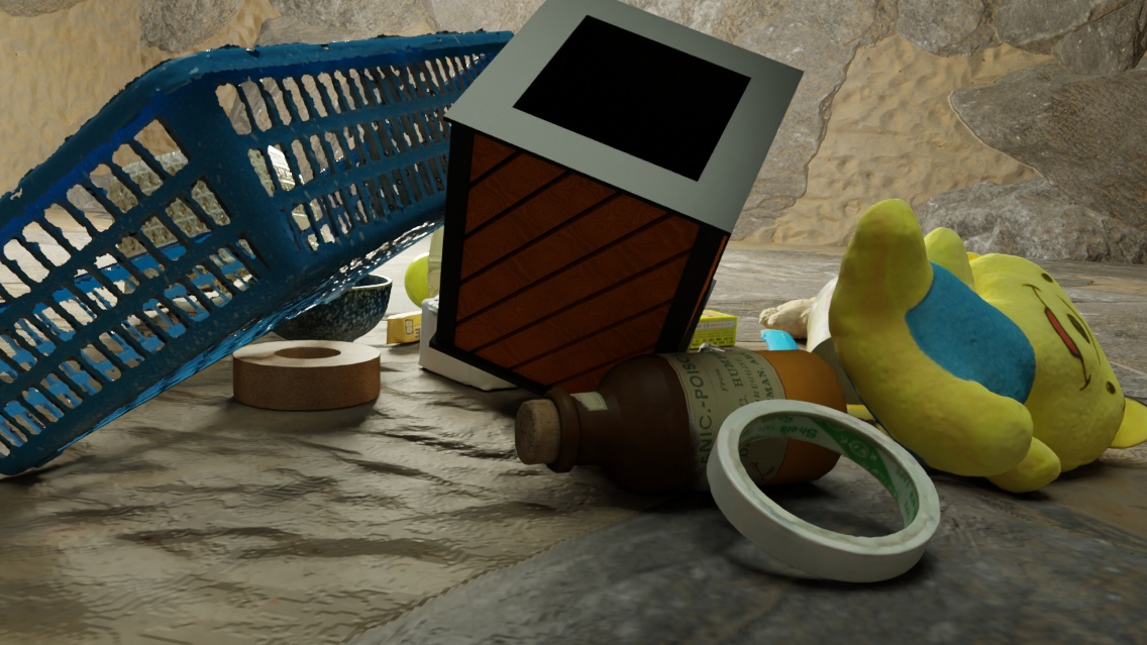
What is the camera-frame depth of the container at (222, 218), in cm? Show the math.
Edges: (121, 240), (332, 240)
Physical size parallel to the image plane ~ 20.4 cm
Apparent size = 332 - 121 = 211 px
Focal length ~ 930 px
Depth = focal length * physical size / apparent size = 930 * 20.4 / 211 = 89.9 cm
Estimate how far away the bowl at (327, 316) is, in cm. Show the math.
Edges: (282, 339), (389, 279)
Physical size parallel to the image plane ~ 10.1 cm
Apparent size = sqrt((389 - 282)**2 + (339 - 279)**2) = 123 px
Depth = focal length * physical size / apparent size = 930 * 10.1 / 123 = 76.4 cm
